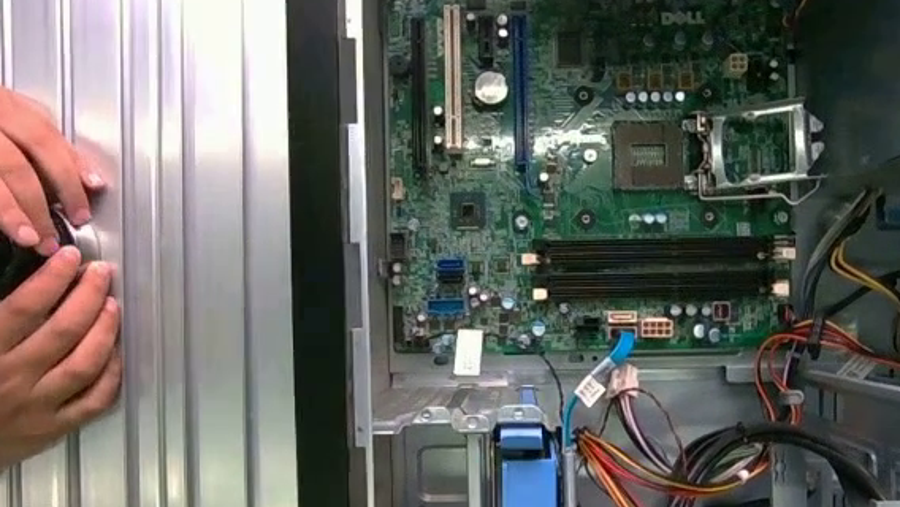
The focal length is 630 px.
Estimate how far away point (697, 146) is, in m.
0.379
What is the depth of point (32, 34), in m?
0.404
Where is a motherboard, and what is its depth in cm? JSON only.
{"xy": [555, 227], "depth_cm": 38.2}
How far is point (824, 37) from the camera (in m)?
0.349
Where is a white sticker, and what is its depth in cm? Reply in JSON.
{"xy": [469, 338], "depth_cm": 32.8}
